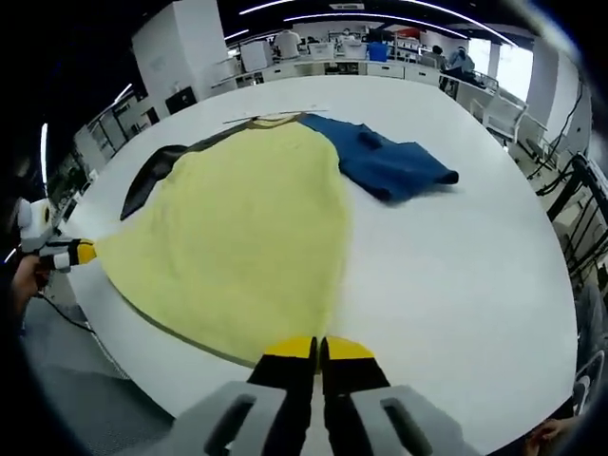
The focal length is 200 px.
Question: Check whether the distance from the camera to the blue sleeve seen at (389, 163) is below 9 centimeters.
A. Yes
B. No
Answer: B. No

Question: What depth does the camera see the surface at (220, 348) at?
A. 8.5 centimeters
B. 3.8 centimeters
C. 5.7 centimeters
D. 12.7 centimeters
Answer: D. 12.7 centimeters

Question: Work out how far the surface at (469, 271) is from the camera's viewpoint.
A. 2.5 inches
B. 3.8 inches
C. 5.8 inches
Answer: C. 5.8 inches

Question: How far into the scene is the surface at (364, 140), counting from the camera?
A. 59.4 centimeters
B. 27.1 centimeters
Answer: B. 27.1 centimeters

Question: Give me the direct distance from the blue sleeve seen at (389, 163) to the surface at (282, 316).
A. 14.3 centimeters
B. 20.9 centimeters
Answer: B. 20.9 centimeters

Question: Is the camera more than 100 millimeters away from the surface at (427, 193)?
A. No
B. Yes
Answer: B. Yes

